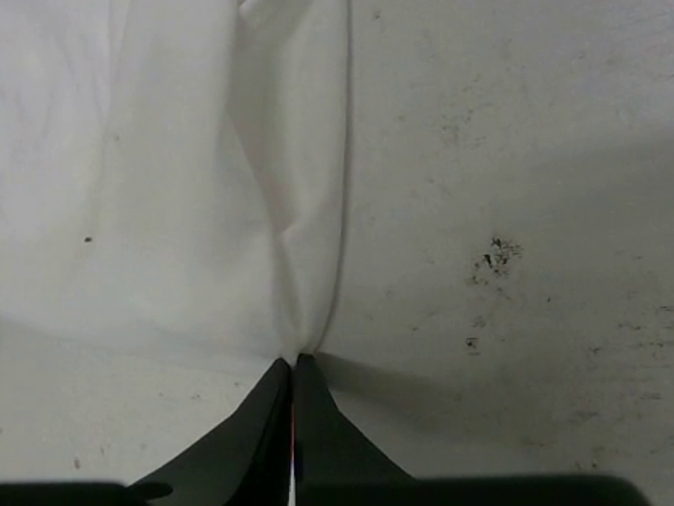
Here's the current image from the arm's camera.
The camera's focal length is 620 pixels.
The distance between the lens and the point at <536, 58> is 0.11 m.
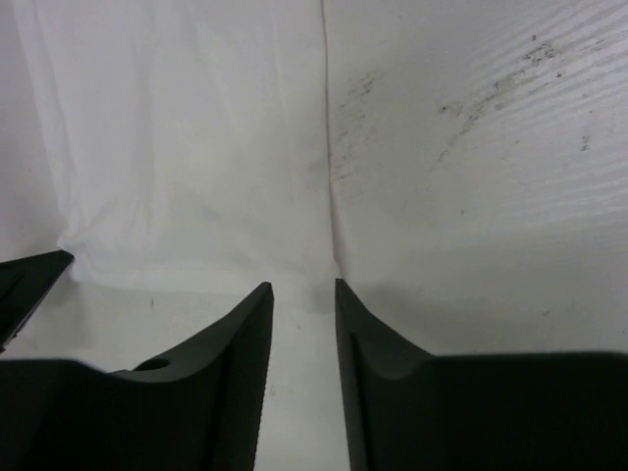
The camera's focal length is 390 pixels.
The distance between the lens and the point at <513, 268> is 0.15 m.
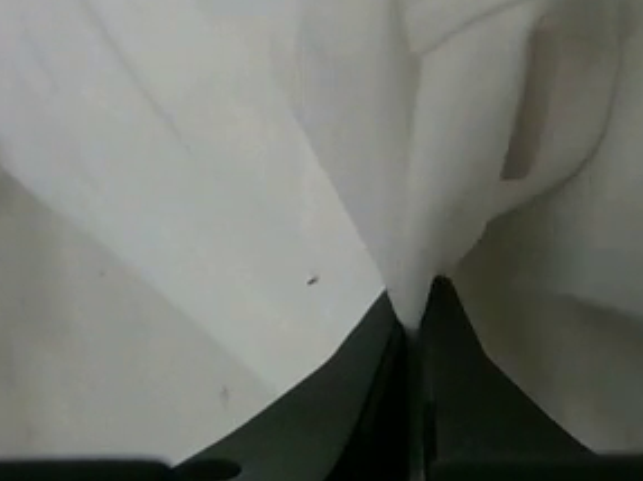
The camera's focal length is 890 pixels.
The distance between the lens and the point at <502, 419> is 0.09 m.
